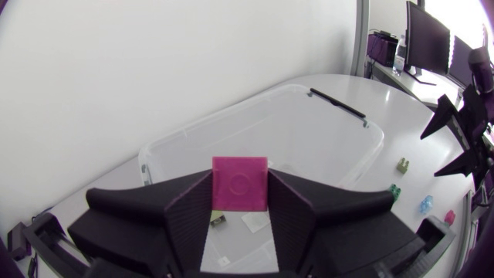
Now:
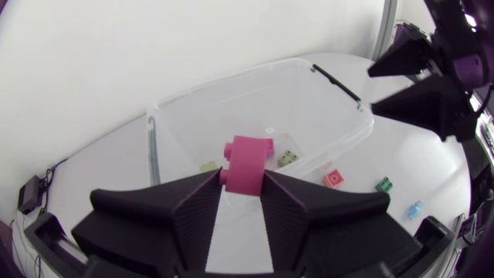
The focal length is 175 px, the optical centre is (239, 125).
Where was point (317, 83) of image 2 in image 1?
[317, 107]
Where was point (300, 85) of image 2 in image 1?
[298, 111]
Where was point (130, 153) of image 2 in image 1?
hidden
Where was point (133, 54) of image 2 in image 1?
[113, 92]
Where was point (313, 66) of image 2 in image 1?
[310, 90]
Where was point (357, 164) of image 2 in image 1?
[362, 179]
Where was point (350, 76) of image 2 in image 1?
[335, 93]
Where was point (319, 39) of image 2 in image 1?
[298, 62]
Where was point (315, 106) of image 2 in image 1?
[316, 131]
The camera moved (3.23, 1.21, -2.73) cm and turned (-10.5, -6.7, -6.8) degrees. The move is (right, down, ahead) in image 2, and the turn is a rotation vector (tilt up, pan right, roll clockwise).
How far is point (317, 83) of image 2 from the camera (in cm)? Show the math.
In image 1: (317, 107)
Lens distortion: too large to triangulate
Depth by eye ≈ 27.0 cm
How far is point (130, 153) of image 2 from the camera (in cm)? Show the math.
In image 1: hidden, so can't triangulate
Depth by eye ≈ 40.3 cm
